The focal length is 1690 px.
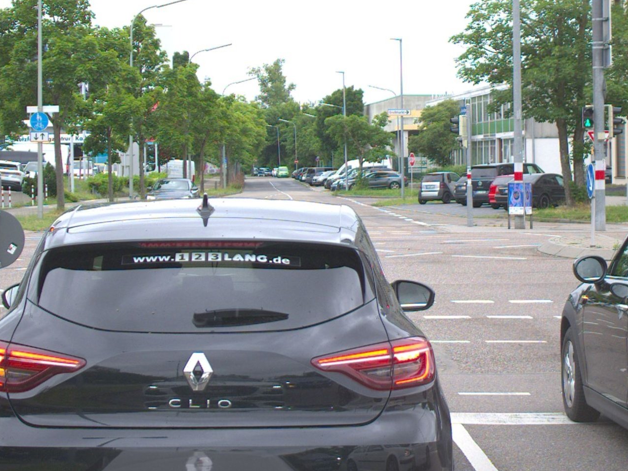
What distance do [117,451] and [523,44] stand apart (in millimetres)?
53145

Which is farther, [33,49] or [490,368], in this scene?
[33,49]

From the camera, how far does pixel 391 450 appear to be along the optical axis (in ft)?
17.3

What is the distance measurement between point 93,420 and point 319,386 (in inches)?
28.5

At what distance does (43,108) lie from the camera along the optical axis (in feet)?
186

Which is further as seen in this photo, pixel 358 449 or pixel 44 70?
pixel 44 70

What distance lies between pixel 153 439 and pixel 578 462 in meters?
4.31

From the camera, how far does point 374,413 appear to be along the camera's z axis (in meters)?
5.51

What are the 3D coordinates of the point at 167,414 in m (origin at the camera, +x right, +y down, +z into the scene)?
(-0.46, 0.56, 5.33)

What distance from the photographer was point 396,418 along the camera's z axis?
5417 mm

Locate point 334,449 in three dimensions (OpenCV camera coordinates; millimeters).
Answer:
(64, 680, 5418)

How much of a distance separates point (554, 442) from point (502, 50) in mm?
50701

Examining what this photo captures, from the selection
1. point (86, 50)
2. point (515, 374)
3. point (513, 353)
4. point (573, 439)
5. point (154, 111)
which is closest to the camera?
point (573, 439)

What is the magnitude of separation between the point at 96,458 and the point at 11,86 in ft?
175

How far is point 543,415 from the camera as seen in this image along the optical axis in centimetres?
1118

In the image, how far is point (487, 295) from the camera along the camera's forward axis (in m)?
21.6

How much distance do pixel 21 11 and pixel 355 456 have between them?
5229cm

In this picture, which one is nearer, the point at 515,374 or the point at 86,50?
the point at 515,374

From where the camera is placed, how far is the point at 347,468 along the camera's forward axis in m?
5.32

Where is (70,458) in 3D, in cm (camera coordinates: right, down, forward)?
(-76, 69, 529)

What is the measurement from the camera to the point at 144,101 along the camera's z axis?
2651 inches

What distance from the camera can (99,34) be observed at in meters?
55.7

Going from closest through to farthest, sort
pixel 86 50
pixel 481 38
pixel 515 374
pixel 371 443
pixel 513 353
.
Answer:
pixel 371 443
pixel 515 374
pixel 513 353
pixel 86 50
pixel 481 38
